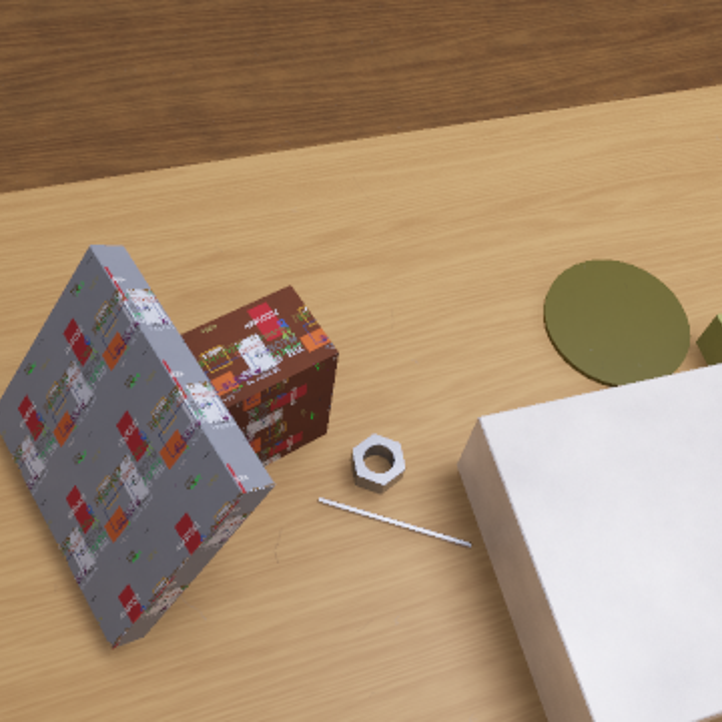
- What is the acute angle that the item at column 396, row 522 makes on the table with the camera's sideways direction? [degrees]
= 16
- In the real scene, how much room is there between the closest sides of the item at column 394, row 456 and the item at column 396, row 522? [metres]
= 0.01
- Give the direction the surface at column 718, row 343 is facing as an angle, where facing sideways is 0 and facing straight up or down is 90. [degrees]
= 1
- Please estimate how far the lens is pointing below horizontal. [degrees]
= 59
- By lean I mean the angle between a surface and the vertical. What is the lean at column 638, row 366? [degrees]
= 90
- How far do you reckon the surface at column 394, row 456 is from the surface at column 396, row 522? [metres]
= 0.03
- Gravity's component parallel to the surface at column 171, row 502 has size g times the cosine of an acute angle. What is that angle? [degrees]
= 35
